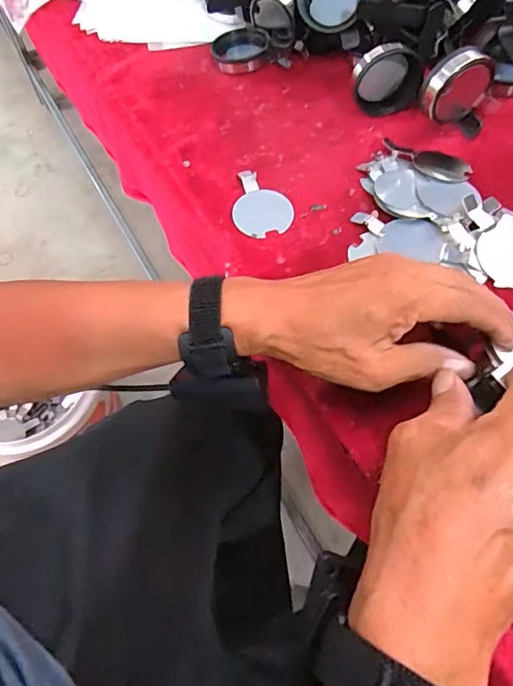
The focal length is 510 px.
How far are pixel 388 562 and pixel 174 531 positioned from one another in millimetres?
269

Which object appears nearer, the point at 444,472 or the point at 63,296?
the point at 444,472

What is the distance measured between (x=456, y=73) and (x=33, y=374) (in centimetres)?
41.9

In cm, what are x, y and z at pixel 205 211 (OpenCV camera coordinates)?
(-4.8, -12.3, 44.4)

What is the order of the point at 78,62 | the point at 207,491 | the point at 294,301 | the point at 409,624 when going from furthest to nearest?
the point at 78,62 → the point at 207,491 → the point at 294,301 → the point at 409,624

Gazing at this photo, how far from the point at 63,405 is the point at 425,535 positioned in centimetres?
80.1

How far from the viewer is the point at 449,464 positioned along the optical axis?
9.77 inches

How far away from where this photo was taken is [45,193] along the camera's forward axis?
53.72 inches

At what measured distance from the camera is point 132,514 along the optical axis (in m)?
0.464

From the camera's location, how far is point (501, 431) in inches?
9.73

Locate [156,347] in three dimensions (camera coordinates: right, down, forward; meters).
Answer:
(-0.066, -0.001, 0.328)

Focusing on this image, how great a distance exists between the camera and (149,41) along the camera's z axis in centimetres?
57.5

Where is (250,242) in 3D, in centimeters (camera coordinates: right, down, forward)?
(-0.8, -9.1, 43.0)

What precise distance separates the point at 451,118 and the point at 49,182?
1220mm

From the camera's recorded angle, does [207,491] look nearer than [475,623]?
No

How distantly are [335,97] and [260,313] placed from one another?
320 mm

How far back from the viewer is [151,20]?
59.0 cm

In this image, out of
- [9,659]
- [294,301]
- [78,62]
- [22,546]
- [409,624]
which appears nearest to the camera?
[409,624]

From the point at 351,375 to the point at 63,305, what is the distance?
187 millimetres

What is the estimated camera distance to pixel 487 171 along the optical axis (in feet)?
1.498

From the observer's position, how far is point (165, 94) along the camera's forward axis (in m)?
0.525

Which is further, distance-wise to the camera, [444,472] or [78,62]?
[78,62]

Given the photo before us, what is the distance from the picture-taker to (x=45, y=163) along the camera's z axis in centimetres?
138.9
